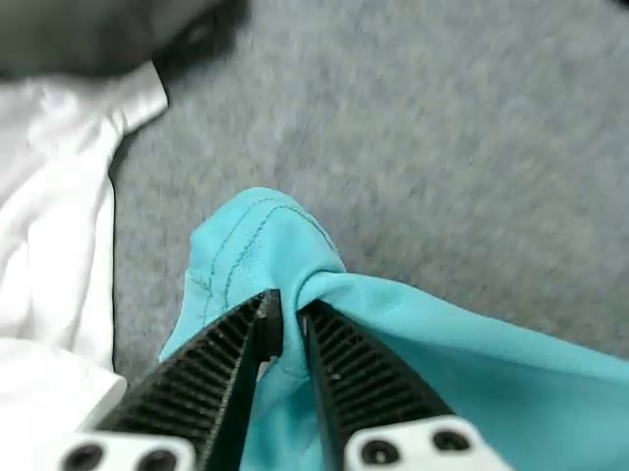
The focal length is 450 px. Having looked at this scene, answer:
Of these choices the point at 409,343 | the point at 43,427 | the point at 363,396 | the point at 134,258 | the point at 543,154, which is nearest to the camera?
the point at 363,396

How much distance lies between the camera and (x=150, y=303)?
0.814 ft

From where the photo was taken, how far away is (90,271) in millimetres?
243

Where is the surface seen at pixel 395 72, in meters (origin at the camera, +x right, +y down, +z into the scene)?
(0.060, -0.103, 0.293)

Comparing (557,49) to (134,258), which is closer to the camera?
(134,258)

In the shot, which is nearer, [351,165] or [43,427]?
[43,427]

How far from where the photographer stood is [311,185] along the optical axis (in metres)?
0.27

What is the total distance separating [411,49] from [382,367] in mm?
257

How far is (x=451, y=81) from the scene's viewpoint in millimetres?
296

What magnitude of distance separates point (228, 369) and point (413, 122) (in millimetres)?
233

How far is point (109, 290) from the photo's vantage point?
0.24m

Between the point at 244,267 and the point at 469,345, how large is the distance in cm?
6.8

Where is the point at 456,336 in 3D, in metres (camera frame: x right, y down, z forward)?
(0.043, 0.030, 0.126)

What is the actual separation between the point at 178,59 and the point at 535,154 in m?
0.24

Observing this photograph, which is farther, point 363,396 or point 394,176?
point 394,176

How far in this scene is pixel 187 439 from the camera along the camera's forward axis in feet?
0.25

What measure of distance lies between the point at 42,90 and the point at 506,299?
29.6 centimetres

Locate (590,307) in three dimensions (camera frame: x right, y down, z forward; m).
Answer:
(0.177, 0.048, 0.277)

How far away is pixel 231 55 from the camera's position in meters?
0.28

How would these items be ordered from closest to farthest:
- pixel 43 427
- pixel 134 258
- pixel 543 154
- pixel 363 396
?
pixel 363 396
pixel 43 427
pixel 134 258
pixel 543 154

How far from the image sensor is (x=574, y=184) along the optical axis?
0.29 m

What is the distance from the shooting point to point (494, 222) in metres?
0.28

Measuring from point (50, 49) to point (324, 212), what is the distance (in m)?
0.17
